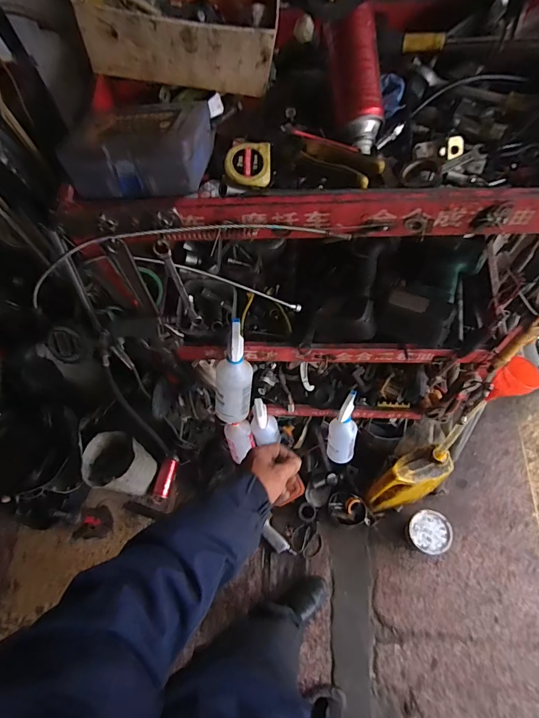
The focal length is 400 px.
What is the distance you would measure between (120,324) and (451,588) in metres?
1.248

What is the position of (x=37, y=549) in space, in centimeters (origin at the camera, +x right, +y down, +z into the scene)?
(-81.1, 66.6, 136.3)

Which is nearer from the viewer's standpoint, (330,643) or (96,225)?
(96,225)

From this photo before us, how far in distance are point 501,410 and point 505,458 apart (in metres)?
0.171

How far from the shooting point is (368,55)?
0.489 meters

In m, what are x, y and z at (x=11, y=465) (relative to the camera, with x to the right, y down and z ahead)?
(-0.906, 0.377, 1.384)

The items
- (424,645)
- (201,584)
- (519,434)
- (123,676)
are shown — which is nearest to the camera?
(123,676)

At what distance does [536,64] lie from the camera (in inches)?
22.73

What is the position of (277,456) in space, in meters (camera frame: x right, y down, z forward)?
(0.011, 0.141, 0.571)

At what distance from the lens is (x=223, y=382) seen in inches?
30.10

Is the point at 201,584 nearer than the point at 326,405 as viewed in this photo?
Yes

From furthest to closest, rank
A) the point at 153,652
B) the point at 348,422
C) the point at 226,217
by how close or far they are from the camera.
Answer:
the point at 348,422, the point at 226,217, the point at 153,652

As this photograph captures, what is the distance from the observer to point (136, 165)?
0.478 meters

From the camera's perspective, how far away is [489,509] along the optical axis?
1317 mm

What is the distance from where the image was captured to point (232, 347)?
705 millimetres

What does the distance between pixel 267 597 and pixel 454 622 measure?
566 mm

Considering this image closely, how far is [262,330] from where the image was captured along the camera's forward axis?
2.711 ft

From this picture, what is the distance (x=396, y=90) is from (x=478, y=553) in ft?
4.265

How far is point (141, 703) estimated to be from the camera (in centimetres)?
27.7

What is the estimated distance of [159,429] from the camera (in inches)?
50.26

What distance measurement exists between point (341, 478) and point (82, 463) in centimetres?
84.0

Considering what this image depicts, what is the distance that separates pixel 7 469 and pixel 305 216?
1.433 m

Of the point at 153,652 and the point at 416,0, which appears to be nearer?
the point at 153,652
